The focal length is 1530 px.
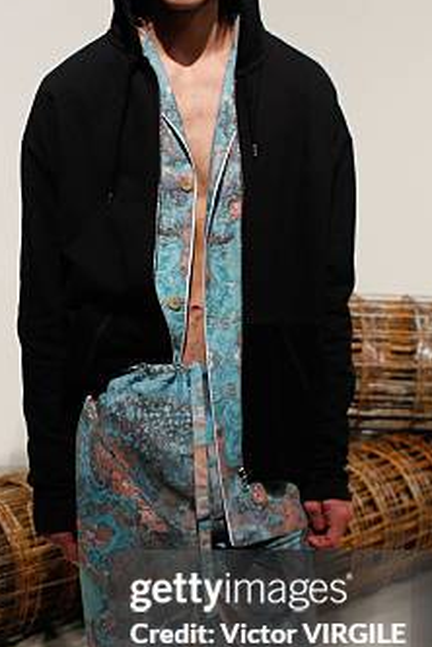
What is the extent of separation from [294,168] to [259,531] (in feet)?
1.81

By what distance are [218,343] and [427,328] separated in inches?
84.2

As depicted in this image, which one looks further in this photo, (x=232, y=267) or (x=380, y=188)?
(x=380, y=188)

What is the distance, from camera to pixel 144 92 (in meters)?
2.27

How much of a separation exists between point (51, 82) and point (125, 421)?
0.52 meters

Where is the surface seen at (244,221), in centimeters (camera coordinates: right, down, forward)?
(4, -15, 228)

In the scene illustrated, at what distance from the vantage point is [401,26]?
4784 mm

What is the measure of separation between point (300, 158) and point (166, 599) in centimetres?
71

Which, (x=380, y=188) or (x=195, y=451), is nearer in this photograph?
(x=195, y=451)

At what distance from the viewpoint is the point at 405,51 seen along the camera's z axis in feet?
15.8

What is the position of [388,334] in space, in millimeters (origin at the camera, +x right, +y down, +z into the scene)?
(486, 31, 4327)

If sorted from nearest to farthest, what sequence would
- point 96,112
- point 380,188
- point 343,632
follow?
point 96,112, point 343,632, point 380,188

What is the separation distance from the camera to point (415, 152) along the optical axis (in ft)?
16.0

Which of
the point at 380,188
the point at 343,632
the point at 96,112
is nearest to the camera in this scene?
the point at 96,112

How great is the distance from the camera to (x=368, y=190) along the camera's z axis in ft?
16.1

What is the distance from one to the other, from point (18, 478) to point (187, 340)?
1789mm

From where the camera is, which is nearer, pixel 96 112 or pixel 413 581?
pixel 96 112

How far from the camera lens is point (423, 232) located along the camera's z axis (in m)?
4.94

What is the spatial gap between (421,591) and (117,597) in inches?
77.0

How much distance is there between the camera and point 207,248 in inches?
89.4

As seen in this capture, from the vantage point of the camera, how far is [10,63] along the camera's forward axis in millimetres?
4780

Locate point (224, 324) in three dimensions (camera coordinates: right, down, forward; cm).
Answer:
(1, 0, 228)

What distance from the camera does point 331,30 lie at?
188 inches
